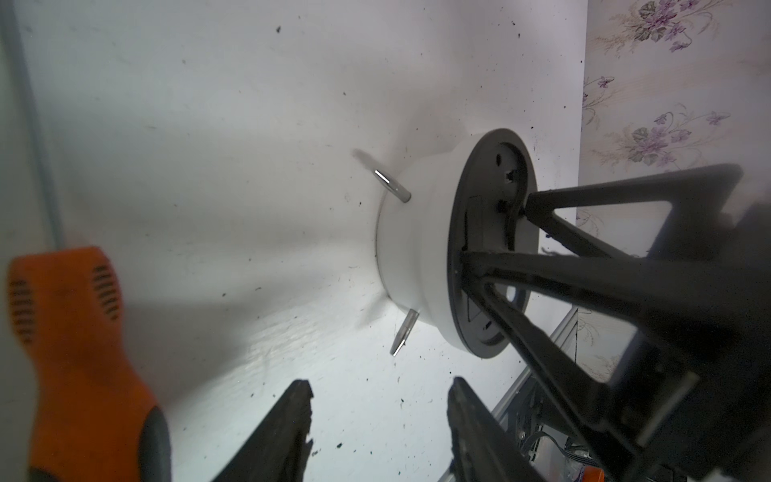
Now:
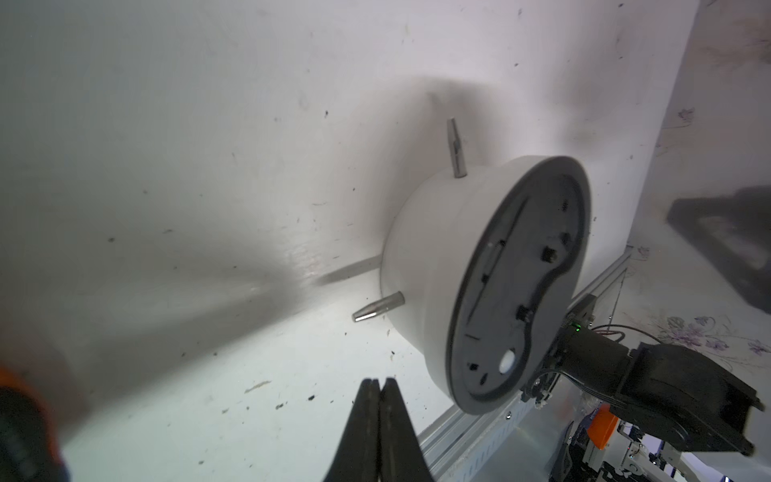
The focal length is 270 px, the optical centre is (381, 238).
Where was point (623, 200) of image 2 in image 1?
hidden
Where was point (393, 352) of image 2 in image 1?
[402, 400]
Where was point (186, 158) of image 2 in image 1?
[278, 236]
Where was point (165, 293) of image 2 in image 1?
[249, 339]
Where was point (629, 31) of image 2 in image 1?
[541, 142]
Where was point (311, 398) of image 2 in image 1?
[339, 445]
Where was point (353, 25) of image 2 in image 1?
[378, 151]
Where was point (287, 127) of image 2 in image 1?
[338, 214]
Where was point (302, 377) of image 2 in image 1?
[333, 423]
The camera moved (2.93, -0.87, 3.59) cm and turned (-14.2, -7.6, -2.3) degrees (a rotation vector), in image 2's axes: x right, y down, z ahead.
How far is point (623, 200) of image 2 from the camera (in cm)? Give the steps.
Match in image 1: hidden, so can't triangulate
Depth: about 40.7 cm
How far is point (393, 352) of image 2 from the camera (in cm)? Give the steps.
Match in image 1: (402, 400)
Lens distortion: small, but non-square pixels can throw off triangulation
Depth: about 16.4 cm
